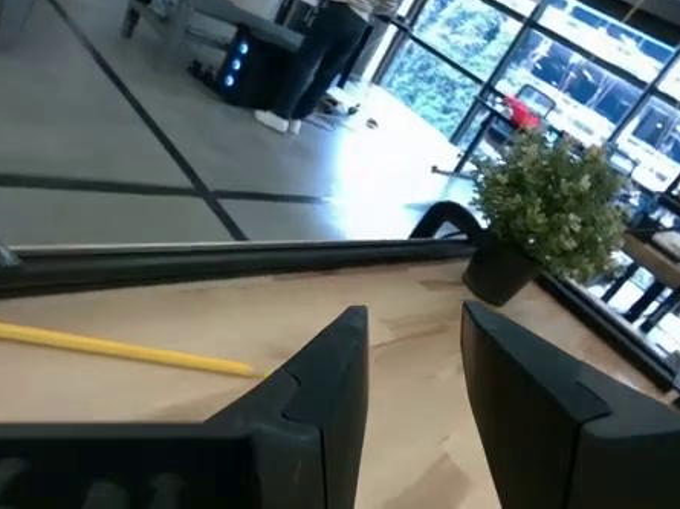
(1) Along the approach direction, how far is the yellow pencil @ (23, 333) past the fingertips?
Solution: 4.9 in
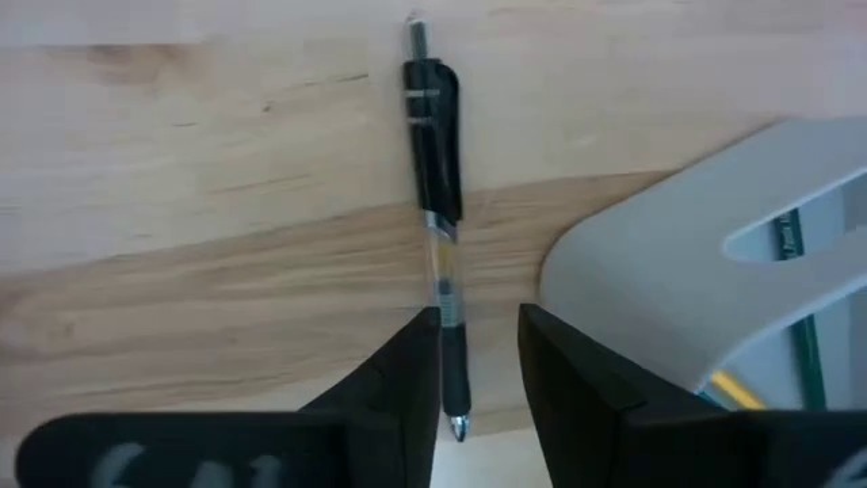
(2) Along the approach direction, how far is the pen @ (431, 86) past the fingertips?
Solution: 1.5 in
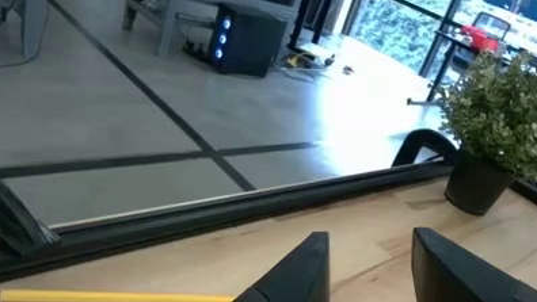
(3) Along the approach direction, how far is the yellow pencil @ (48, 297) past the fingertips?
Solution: 4.8 in
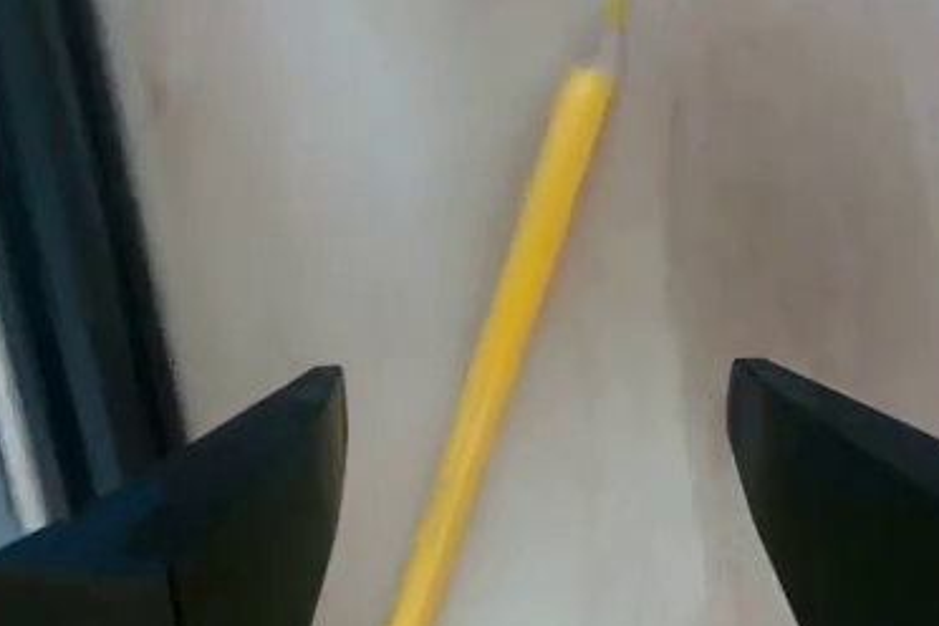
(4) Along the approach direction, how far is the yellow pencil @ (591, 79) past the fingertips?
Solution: 1.3 in
